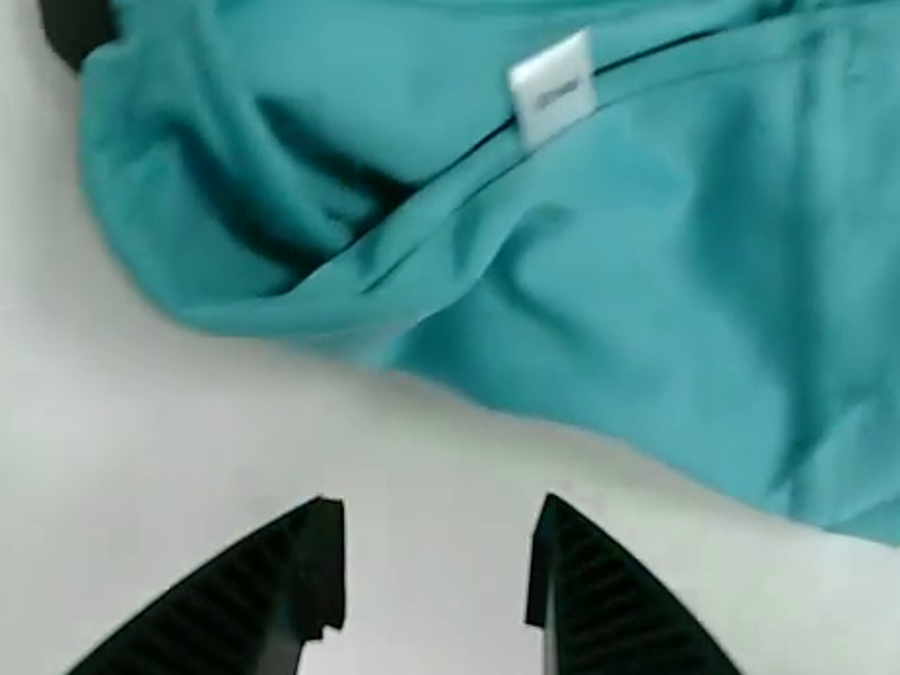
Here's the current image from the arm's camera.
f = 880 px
Prompt: What's the minimum gripper opening that fits around the white label? In mm, please. Tell me briefly.
Response: The white label has a width of 13 mm.

